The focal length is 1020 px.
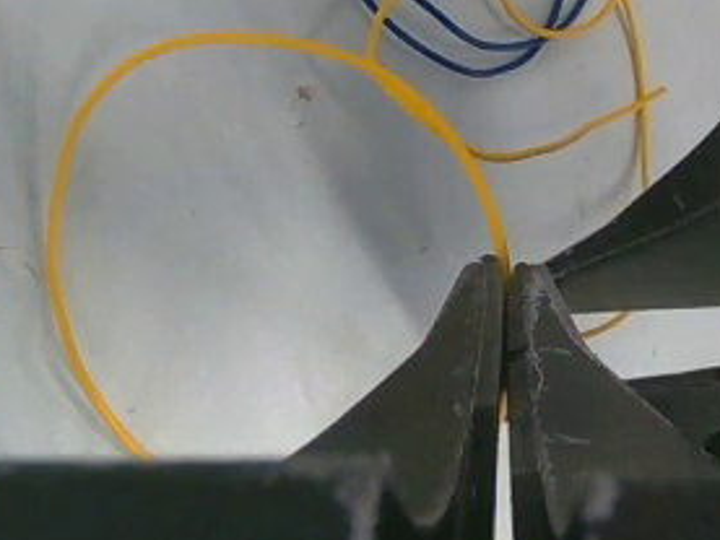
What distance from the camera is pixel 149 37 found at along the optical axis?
0.206m

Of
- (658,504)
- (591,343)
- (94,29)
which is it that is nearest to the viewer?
(658,504)

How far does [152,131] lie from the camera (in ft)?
0.684

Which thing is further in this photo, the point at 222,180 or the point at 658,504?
the point at 222,180

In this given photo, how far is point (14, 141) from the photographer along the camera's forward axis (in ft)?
0.648

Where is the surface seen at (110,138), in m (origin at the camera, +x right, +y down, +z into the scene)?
(-0.048, -0.026, 0.205)

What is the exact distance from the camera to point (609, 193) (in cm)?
26.4

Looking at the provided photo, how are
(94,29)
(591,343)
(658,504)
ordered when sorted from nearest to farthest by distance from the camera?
(658,504) → (94,29) → (591,343)

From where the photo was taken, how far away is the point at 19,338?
203 mm

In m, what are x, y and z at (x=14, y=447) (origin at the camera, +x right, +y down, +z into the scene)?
(-0.064, 0.033, 0.206)

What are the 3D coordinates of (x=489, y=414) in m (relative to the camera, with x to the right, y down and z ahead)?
(0.012, 0.013, 0.094)

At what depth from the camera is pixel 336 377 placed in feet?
0.768

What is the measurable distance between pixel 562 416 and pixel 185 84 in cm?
14.1

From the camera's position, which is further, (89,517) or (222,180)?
(222,180)

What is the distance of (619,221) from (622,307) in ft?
0.109

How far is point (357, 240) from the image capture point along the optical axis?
0.232 meters

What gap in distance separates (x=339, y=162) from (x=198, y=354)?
5.0cm

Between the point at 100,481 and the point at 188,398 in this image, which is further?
the point at 188,398

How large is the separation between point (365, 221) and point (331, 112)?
0.026 meters

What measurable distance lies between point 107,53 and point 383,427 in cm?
13.5

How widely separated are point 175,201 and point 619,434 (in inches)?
5.62

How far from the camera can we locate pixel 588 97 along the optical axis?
256mm

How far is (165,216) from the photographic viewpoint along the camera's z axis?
0.695 feet
